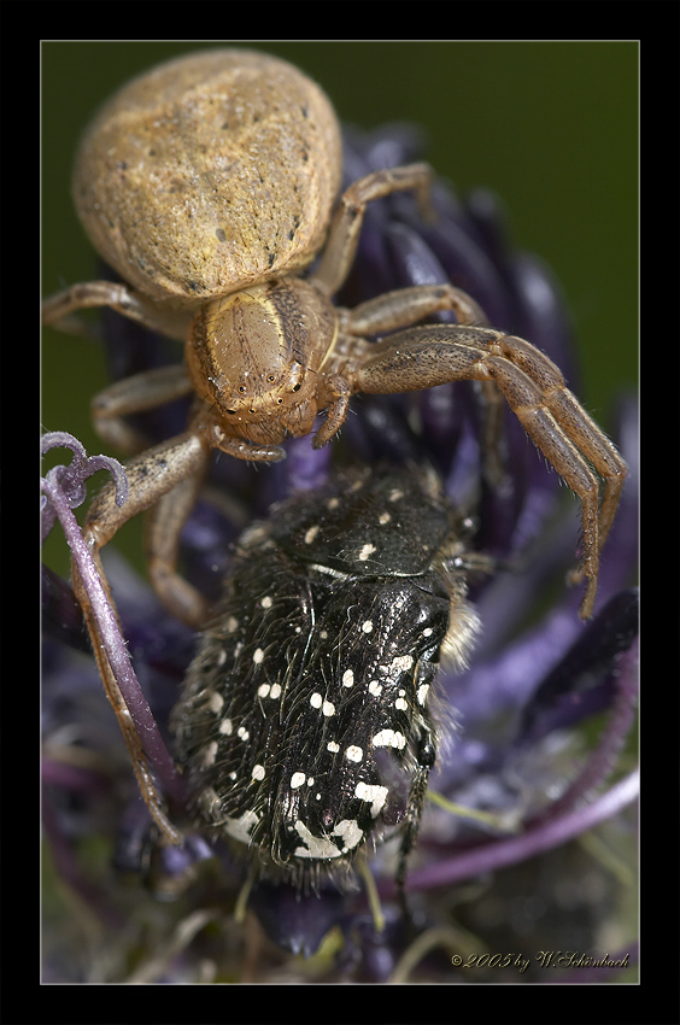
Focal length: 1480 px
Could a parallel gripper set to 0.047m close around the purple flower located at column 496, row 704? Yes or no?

yes

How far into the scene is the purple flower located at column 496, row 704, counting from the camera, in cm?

It's roughly 3.7cm from the lens.

